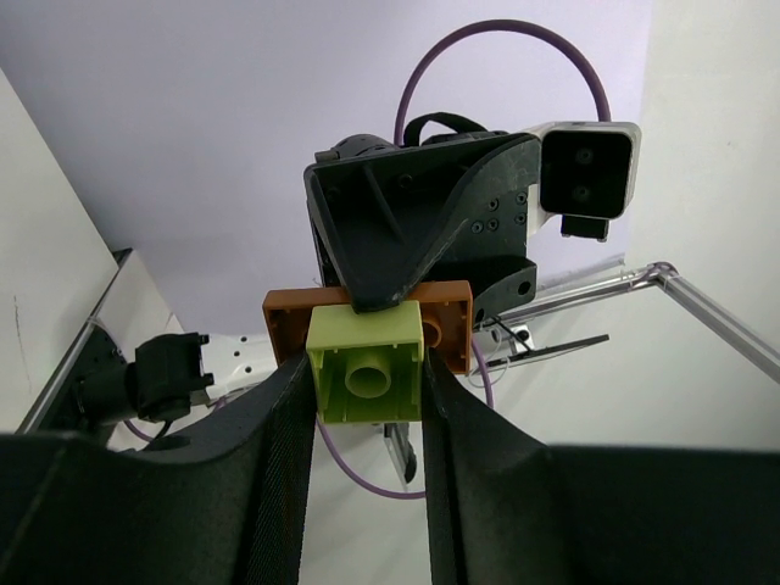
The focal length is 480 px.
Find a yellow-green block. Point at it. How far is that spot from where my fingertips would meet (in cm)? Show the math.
Where the fingertips would meet: pixel (369, 352), depth ≈ 14.9 cm
Yellow-green block: pixel (363, 356), depth ≈ 13.0 cm
Ahead = object depth - fingertip depth = 13.0 - 14.9 = -1.9 cm
Right of the fingertips ≈ -0.1 cm
Down from the fingertips ≈ -0.1 cm
Total distance = √(ahead² + right² + down²) = √((-1.9)² + (-0.1)² + (-0.1)²) = 1.9 cm
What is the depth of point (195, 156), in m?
0.684
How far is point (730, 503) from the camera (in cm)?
3.1
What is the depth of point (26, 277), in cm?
50.0
